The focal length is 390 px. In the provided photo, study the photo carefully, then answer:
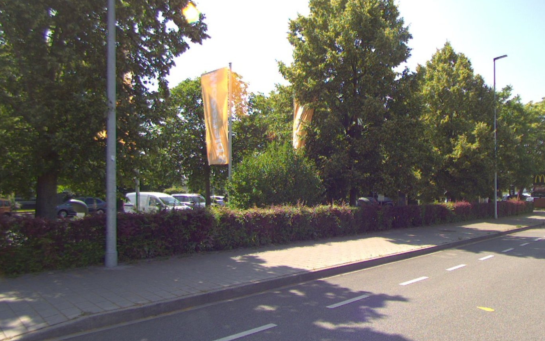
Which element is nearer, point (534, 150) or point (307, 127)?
point (307, 127)

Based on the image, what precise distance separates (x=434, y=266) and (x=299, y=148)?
746 cm

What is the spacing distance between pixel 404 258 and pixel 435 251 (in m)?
1.57

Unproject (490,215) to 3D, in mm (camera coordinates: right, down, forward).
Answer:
(14344, 2791, 24477)

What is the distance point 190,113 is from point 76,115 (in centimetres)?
1277

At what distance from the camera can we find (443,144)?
23561 mm

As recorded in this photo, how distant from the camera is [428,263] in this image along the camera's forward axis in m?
8.56

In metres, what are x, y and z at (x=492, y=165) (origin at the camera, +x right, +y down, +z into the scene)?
(14.48, -0.33, 24.68)

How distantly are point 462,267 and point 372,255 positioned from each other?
194 centimetres

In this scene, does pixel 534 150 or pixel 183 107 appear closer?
pixel 183 107

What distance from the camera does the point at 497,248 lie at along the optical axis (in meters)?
10.8

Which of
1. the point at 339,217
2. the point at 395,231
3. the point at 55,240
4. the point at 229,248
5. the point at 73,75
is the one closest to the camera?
the point at 55,240

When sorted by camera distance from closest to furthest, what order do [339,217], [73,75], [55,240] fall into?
1. [55,240]
2. [73,75]
3. [339,217]

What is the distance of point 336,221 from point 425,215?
690cm

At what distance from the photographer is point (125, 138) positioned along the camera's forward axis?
9.00 metres

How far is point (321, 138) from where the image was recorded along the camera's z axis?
16.2 meters

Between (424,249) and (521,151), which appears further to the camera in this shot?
(521,151)

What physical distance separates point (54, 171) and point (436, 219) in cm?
1612

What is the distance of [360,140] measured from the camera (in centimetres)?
1534

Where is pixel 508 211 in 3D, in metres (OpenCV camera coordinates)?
(18.12, 2.97, 28.55)

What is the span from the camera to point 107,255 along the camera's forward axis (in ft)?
25.2

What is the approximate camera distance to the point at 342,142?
1767cm

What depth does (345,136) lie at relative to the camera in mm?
18335
